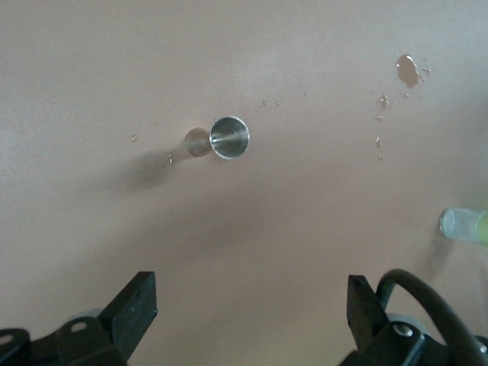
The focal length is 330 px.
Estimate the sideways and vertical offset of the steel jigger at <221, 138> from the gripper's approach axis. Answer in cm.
4.9 left, 7.6 up
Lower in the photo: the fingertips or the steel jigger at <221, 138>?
the fingertips
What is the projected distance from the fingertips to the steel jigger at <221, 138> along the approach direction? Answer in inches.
8.7
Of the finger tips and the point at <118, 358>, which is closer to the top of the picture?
the finger tips
